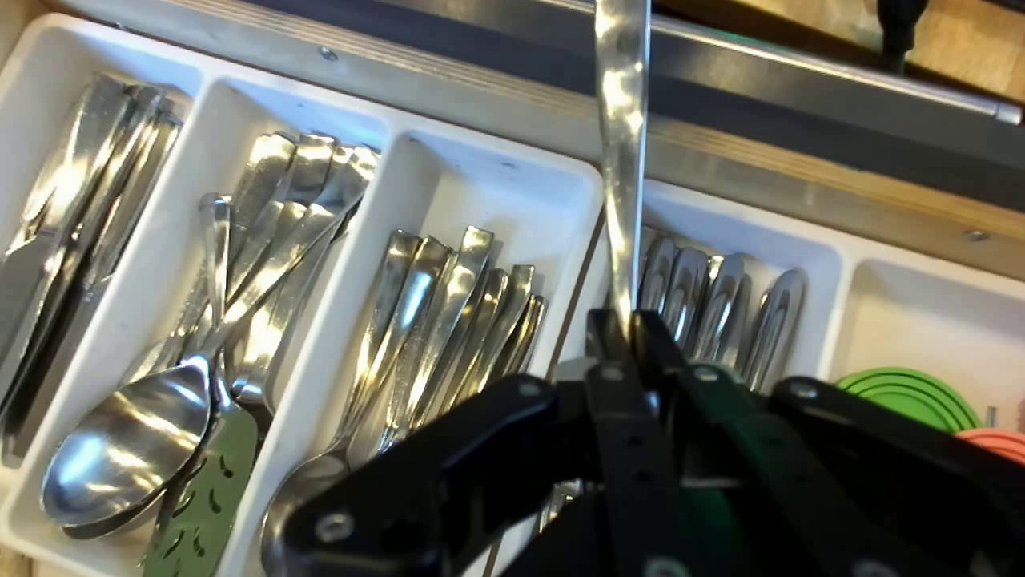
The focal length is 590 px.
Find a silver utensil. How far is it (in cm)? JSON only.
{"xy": [724, 317], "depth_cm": 32.5}
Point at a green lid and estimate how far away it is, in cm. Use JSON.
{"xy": [913, 393], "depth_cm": 31.4}
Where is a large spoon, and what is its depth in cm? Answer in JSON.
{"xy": [130, 445], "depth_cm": 30.4}
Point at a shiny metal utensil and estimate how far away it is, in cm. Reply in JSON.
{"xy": [766, 355], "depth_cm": 31.5}
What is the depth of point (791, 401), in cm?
11.8
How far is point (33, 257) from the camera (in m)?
0.357
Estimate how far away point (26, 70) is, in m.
0.356
